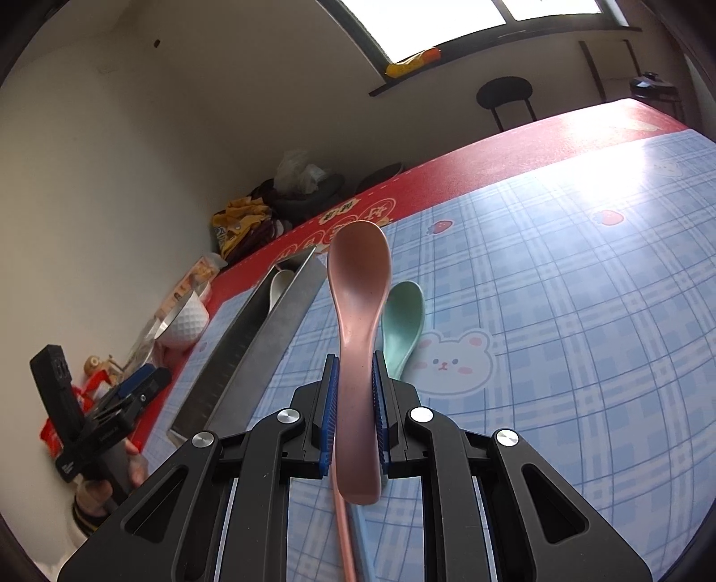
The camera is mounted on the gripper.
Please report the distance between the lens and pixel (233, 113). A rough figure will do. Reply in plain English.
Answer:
1069 millimeters.
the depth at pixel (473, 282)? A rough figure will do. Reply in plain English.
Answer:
The depth is 202 millimeters.
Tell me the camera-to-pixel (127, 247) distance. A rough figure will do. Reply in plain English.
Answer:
The camera is 718 millimeters from pixel (127, 247).
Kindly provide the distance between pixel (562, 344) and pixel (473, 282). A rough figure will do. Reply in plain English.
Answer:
Around 91 millimeters.
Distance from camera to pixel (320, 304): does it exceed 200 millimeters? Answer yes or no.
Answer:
Yes
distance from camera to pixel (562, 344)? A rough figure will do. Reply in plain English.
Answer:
124 millimeters or so.
